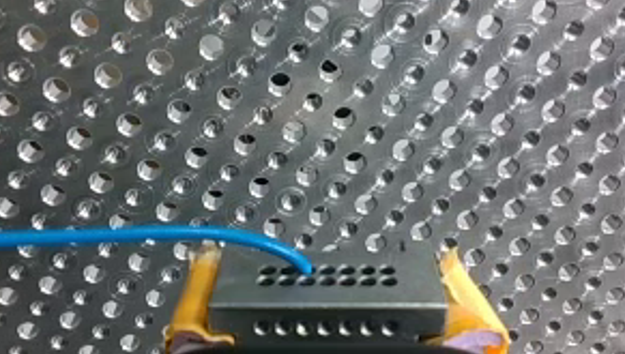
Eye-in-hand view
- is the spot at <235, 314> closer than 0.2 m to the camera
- yes
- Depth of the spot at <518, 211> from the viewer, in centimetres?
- ~27.7 cm
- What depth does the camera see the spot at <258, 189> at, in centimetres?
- ~26.7 cm
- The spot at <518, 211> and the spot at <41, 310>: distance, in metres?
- ~0.214 m
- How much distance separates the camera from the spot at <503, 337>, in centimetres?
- ~11.5 cm
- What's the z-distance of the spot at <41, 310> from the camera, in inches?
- ~11.4 in
